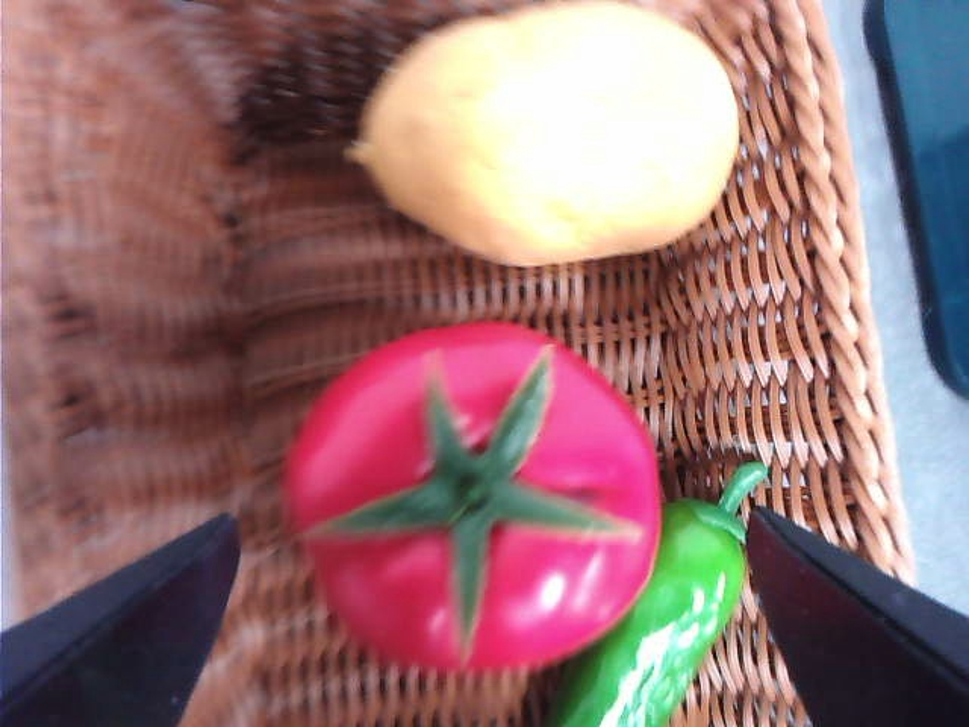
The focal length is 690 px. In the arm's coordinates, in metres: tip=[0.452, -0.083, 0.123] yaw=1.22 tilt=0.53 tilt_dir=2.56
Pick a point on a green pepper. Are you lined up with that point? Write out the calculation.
Green pepper: pixel (666, 614)
Where the gripper would land: (495, 526)
Offset right in the image ≈ 0.049 m
Offset up in the image ≈ -0.027 m
Image right, in the arm's axes = (cos(yaw), sin(yaw)) = (cos(1.22), sin(1.22)) = (0.344, 0.939)
Image up, in the arm's axes = (-sin(yaw), cos(yaw)) = (-0.939, 0.344)
Move = offset right × image right + offset up × image up = 0.049 × (0.344, 0.939) + (-0.027) × (-0.939, 0.344) = (0.042, 0.037) m
Goal = tip + move = (0.452, -0.083) + (0.042, 0.037) = (0.494, -0.046) m
Distance to move = √(0.042² + 0.037²) = 0.056 m
Lined up (within 0.02 m)? 0.056 ≥ 0.02, so no
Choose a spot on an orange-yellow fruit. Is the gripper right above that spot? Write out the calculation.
Orange-yellow fruit: pixel (553, 127)
Where the gripper would land: (495, 526)
Offset right in the image ≈ 0.014 m
Offset up in the image ≈ 0.084 m
Image right, in the arm's axes = (cos(yaw), sin(yaw)) = (cos(1.22), sin(1.22)) = (0.344, 0.939)
Image up, in the arm's axes = (-sin(yaw), cos(yaw)) = (-0.939, 0.344)
Move = offset right × image right + offset up × image up = 0.014 × (0.344, 0.939) + 0.084 × (-0.939, 0.344) = (-0.074, 0.042) m
Goal = tip + move = (0.452, -0.083) + (-0.074, 0.042) = (0.378, -0.041) m
Distance to move = √((-0.074)² + 0.042²) = 0.085 m
Lined up (within 0.02 m)? 0.085 ≥ 0.02, so no
